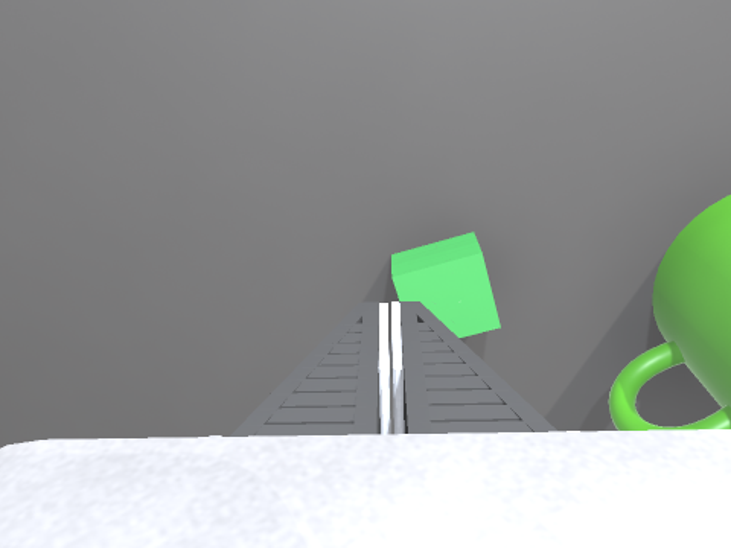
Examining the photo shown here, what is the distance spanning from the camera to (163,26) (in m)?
0.219

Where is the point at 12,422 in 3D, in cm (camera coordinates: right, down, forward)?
(-17.3, 7.3, 29.6)

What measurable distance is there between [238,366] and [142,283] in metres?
0.057

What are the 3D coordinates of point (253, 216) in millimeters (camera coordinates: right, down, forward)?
(-46, -24, 249)

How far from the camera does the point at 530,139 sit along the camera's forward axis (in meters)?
0.233

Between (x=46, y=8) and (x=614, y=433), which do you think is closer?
(x=614, y=433)

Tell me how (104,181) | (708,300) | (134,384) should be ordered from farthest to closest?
1. (134,384)
2. (104,181)
3. (708,300)

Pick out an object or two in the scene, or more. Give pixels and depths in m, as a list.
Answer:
- block (448, 283): 0.234 m

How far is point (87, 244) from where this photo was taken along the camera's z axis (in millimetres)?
255

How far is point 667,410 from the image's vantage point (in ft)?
0.932

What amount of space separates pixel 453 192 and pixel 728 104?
0.353ft

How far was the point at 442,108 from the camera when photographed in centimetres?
22.9

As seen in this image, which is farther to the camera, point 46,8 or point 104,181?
point 104,181

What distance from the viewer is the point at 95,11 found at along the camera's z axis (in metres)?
0.218

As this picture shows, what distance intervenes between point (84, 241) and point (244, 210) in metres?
0.070

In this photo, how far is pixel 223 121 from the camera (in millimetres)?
233

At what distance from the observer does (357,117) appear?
0.231m
